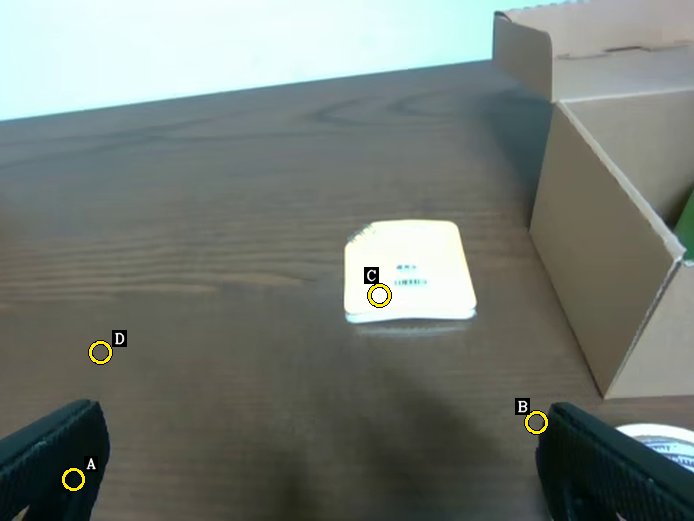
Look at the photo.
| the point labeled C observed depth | 29.3 cm |
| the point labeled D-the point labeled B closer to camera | the point labeled B |
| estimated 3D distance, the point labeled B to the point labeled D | 26.2 cm |
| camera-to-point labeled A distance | 8.1 cm |
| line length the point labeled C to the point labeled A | 22.3 cm |
